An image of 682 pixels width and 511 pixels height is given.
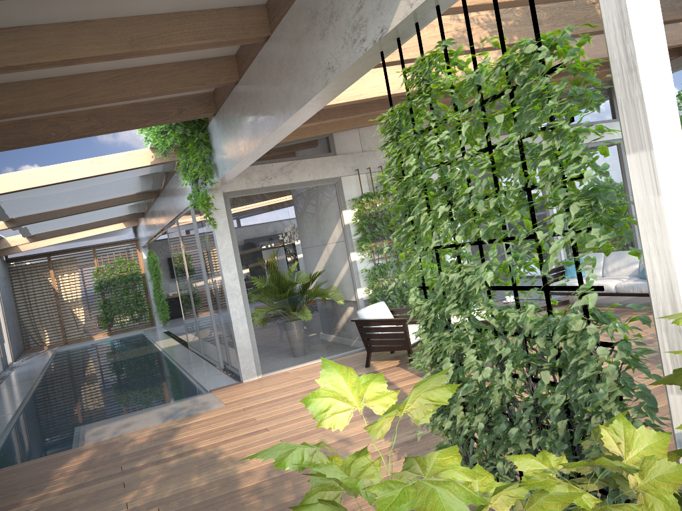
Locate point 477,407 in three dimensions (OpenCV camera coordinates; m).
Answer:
(0.71, 0.79, 3.07)

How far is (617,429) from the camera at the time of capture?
135 centimetres

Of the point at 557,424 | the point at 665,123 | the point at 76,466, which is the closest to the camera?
the point at 665,123

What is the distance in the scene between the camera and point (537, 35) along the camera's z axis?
228 centimetres

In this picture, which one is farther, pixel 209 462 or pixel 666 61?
pixel 209 462

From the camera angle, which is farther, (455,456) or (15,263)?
(15,263)

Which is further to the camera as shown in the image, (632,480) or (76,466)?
(76,466)

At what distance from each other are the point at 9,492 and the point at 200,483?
1990 mm

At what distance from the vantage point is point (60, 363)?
15127 mm

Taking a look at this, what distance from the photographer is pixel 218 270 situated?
8.92 meters

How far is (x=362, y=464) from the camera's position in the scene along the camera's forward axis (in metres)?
0.99

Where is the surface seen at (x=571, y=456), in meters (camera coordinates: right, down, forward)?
(0.97, 0.85, 2.50)

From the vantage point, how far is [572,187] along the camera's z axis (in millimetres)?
2291

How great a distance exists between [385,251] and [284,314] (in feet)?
17.5

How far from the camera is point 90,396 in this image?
32.1 ft

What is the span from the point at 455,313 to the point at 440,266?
29cm

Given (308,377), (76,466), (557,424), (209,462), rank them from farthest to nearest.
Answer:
(308,377) > (76,466) > (209,462) > (557,424)

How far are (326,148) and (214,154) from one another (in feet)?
6.99

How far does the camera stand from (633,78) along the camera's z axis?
1.88 metres

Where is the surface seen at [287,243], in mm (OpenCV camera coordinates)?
(-780, -170, 8596)

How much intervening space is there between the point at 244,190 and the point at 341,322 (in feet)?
7.94

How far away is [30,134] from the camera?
6.13 m

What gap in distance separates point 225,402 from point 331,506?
6.66 meters
